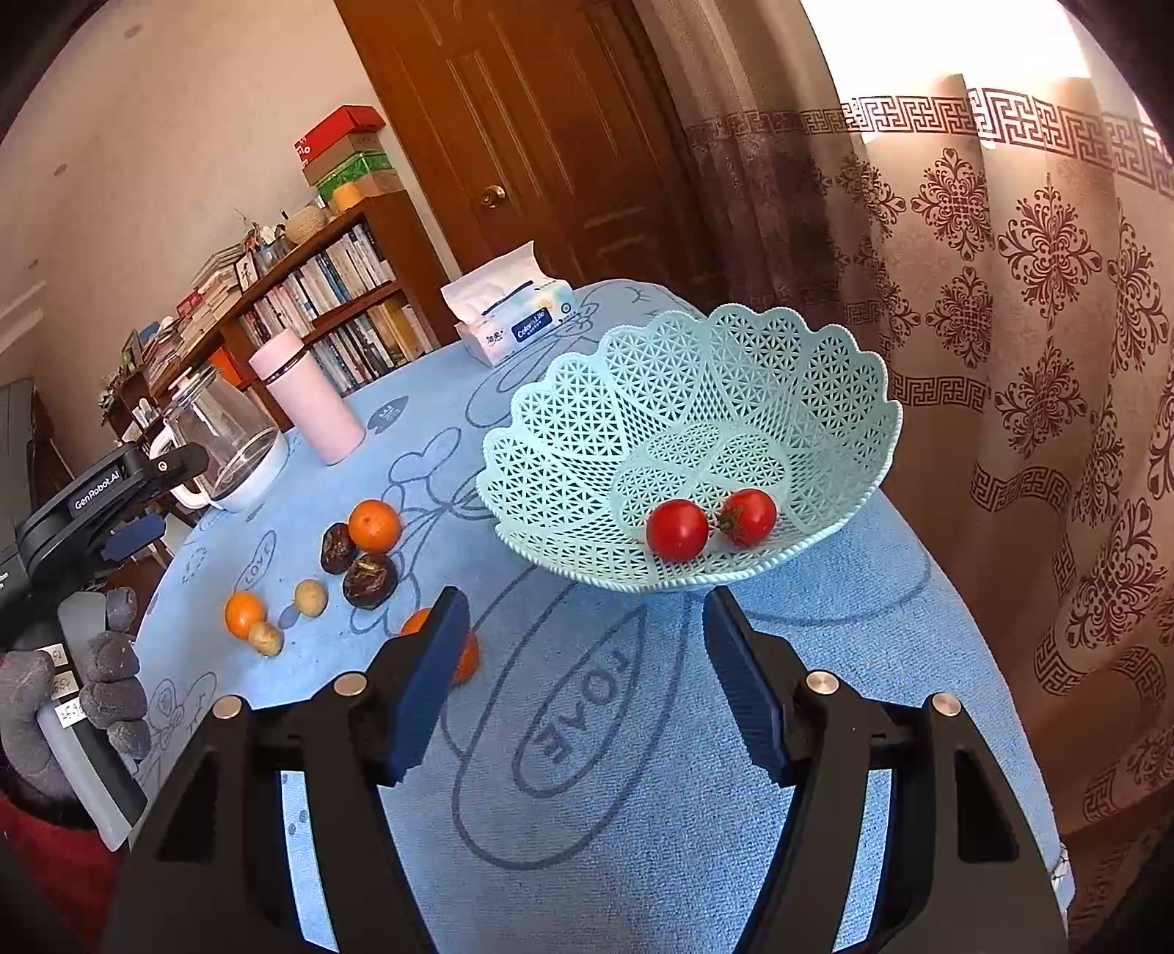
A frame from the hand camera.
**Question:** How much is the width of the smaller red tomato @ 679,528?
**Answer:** 2.9 cm

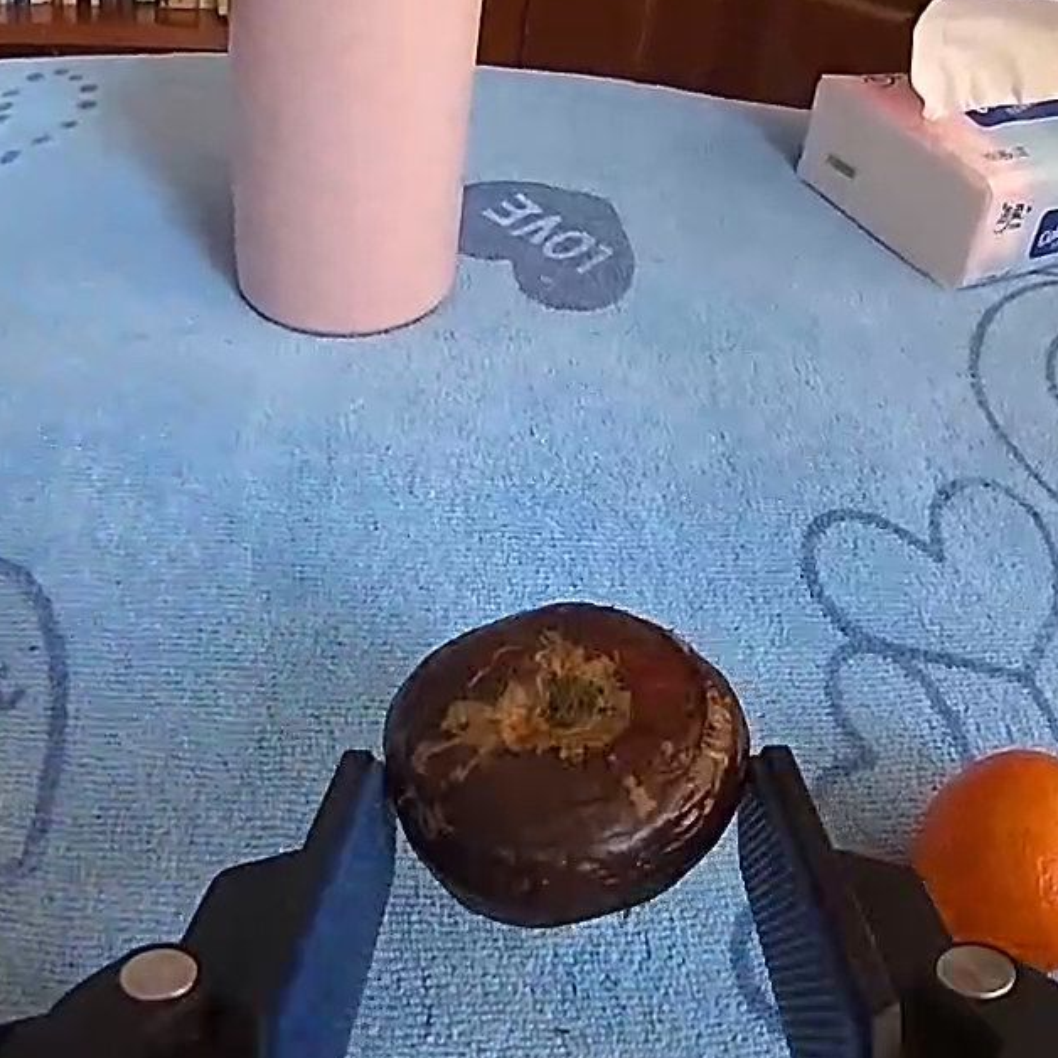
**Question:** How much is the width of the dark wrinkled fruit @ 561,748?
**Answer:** 4.0 cm

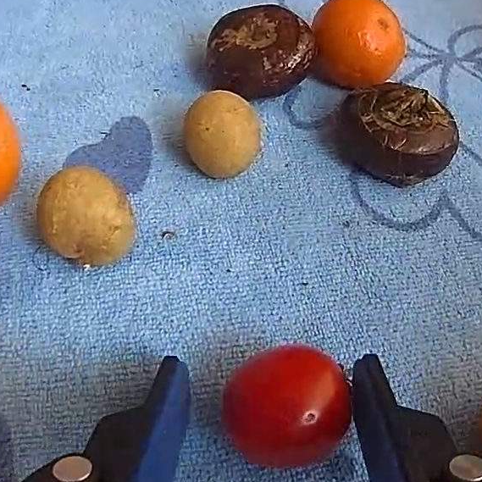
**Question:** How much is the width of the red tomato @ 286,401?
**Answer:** 2.7 cm

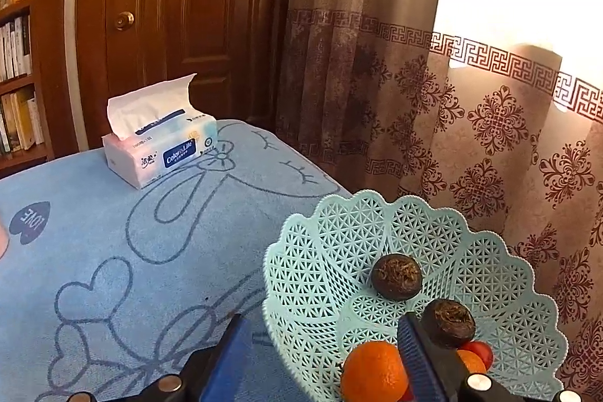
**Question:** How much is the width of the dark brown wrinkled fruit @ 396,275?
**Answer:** 4.0 cm

